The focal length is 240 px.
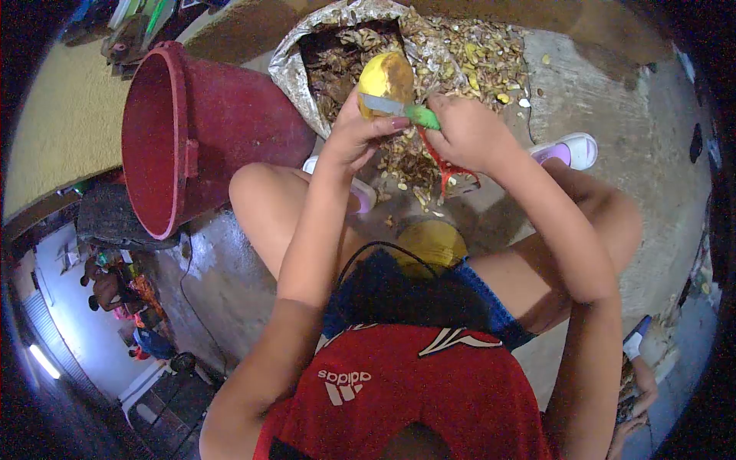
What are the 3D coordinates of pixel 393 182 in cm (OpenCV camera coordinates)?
(8.5, -14.2, 72.8)

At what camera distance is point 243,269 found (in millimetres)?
1031

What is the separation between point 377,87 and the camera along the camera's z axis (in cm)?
21.2

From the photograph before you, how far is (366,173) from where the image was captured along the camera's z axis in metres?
0.736

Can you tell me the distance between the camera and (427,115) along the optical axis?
0.225m

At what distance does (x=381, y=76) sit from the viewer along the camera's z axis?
0.674 feet

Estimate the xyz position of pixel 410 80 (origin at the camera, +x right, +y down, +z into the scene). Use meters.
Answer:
(0.050, -0.167, 0.228)

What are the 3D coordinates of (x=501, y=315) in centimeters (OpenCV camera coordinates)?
(20.3, 13.1, 29.7)

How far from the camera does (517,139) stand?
56.2 centimetres

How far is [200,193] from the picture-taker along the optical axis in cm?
99.3

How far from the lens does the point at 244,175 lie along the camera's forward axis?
13.00 inches

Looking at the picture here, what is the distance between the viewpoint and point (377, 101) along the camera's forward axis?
0.701 feet
